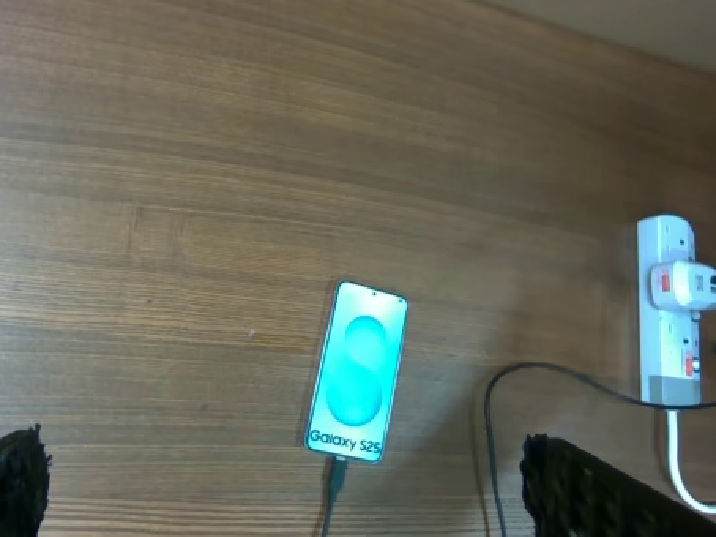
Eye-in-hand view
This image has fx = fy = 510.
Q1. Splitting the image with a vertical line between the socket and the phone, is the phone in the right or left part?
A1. Left

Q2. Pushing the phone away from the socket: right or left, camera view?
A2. Left

